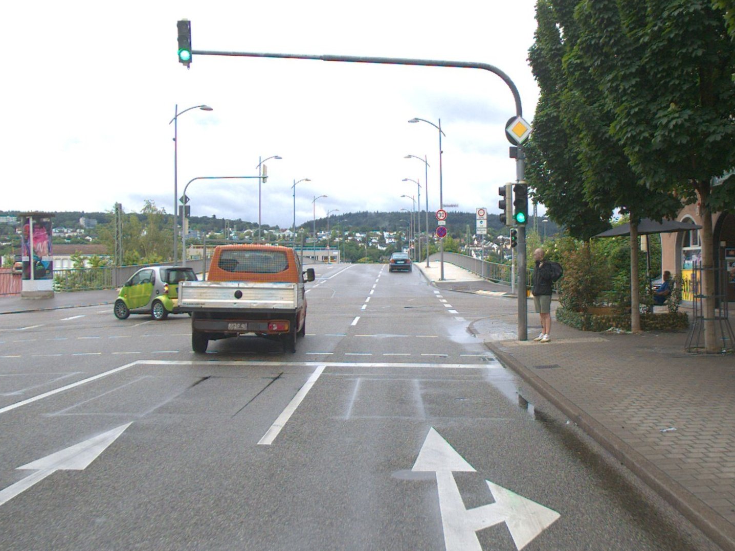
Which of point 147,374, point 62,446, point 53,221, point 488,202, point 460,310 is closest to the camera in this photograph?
point 62,446

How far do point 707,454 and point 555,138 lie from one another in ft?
51.5

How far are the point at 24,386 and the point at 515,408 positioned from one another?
6.45 meters

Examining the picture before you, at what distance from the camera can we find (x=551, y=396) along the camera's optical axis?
32.7 ft

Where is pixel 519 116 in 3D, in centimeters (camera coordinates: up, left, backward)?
(317, -317, -1707)

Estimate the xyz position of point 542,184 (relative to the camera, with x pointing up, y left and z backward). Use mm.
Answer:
(2401, -4835, -22473)

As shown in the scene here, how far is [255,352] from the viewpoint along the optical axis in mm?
15182

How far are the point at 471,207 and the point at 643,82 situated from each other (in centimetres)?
3210

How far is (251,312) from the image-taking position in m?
13.9

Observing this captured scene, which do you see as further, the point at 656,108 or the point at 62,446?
the point at 656,108

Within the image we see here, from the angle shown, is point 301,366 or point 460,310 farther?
point 460,310

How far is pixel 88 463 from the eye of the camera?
6591 millimetres

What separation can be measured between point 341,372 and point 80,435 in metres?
5.22

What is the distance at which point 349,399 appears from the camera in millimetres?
9834

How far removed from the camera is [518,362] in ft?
42.5

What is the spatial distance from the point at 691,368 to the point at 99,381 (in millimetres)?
8114

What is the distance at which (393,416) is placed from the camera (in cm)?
871

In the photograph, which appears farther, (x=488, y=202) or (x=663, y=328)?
(x=488, y=202)

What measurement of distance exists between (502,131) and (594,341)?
4.55m

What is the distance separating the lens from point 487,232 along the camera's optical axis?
45413 mm

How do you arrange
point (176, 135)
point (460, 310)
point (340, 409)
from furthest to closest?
point (176, 135) → point (460, 310) → point (340, 409)

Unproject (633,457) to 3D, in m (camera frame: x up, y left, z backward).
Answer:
(-1.40, -2.15, -6.56)

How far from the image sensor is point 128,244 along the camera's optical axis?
73.2 meters
